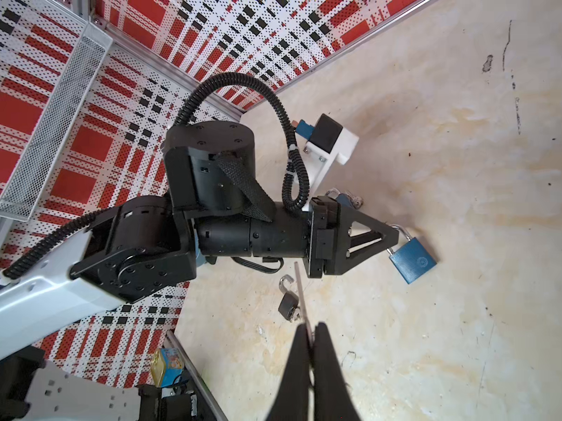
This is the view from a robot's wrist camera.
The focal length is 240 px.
(1) Is pixel (157, 313) more in the foreground than pixel (193, 15)?
[A] No
[B] Yes
Solution: [A]
(2) Is pixel (293, 60) more in the foreground than pixel (414, 235)?
[A] Yes
[B] No
Solution: [B]
(3) Is pixel (422, 144) more in the foreground than pixel (108, 402)?
[A] No
[B] Yes
Solution: [B]
(4) Say the depth of pixel (396, 124).
[A] 17 centimetres
[B] 65 centimetres
[C] 9 centimetres
[D] 33 centimetres
Solution: [D]
(5) Please determine how far apart pixel (108, 402) and pixel (193, 15) are.
[A] 119 centimetres
[B] 74 centimetres
[C] 28 centimetres
[D] 46 centimetres
Solution: [B]
(6) Distance from pixel (414, 235) to pixel (293, 60)?
[A] 165 centimetres
[B] 56 centimetres
[C] 33 centimetres
[D] 96 centimetres
Solution: [B]
